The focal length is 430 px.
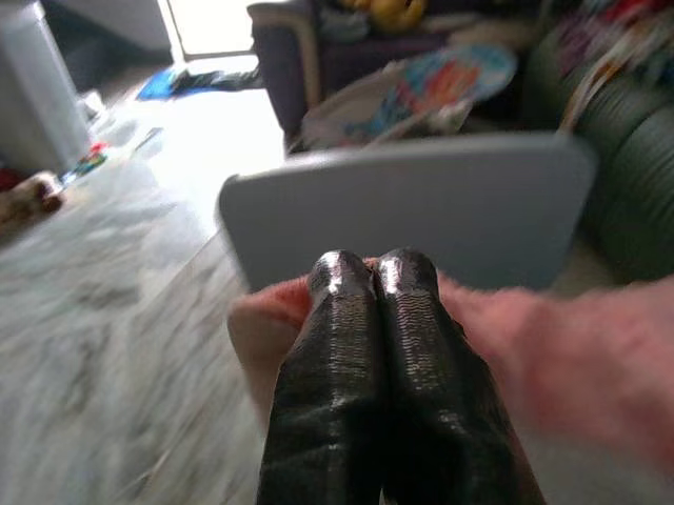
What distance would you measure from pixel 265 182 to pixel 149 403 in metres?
0.789

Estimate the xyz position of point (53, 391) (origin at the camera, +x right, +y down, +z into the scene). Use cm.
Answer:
(-68.2, 32.7, 101.4)

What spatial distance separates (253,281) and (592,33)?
4.002ft

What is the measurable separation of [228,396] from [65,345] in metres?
0.481

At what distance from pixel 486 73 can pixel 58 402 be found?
150.9 centimetres

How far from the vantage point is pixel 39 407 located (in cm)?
98.7

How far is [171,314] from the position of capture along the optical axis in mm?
1162

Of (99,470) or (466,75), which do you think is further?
(466,75)

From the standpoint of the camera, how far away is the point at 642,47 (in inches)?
39.99

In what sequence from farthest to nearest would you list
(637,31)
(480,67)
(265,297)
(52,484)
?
1. (480,67)
2. (637,31)
3. (52,484)
4. (265,297)

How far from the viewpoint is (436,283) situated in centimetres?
8.4

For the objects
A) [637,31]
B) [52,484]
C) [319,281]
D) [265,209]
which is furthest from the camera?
[637,31]

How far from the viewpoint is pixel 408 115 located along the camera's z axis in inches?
58.63

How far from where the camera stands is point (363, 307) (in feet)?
0.235

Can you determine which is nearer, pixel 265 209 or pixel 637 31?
pixel 265 209

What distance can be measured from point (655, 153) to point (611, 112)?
0.609 feet

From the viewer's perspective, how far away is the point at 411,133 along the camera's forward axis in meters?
1.269

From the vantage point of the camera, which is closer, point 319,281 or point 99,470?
point 319,281

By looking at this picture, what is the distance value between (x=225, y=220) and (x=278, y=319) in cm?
34.3

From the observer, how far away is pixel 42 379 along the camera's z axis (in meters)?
1.041

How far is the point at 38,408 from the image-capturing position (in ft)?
3.240

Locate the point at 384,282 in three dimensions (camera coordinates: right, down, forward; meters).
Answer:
(0.008, 0.005, 0.080)

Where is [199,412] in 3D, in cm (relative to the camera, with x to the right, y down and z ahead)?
(-31.4, 35.6, 95.7)
